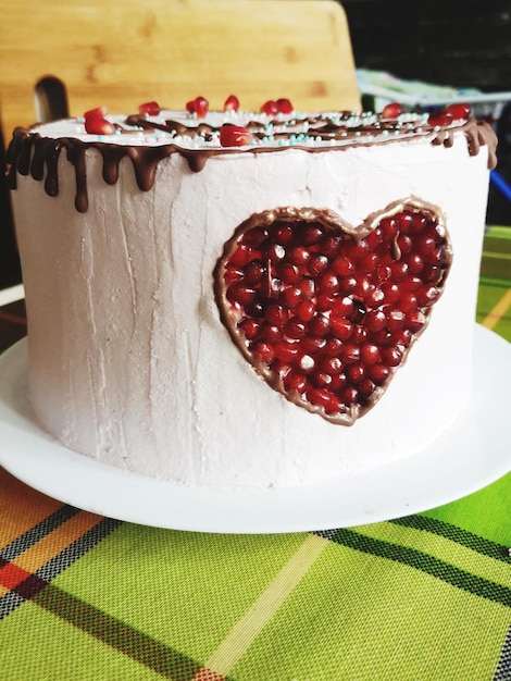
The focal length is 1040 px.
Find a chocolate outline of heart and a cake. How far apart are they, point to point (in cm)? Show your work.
Chocolate outline of heart: pixel (341, 228), depth ≈ 38.0 cm
Cake: pixel (249, 286), depth ≈ 37.9 cm
Offset in the image plane ≈ 4.0 cm
Depth offset = 38.0 - 37.9 = 0.1 cm
Distance = sqrt(offset in the image plane^2 + depth offset^2) = sqrt(4.0^2 + 0.1^2) = 4.0 cm
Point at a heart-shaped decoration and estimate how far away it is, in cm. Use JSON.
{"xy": [332, 300], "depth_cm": 38.4}
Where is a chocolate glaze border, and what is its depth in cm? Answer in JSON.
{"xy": [146, 158], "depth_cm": 37.3}
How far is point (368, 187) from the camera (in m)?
0.38
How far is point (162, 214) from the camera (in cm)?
37.9
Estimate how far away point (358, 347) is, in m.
0.40
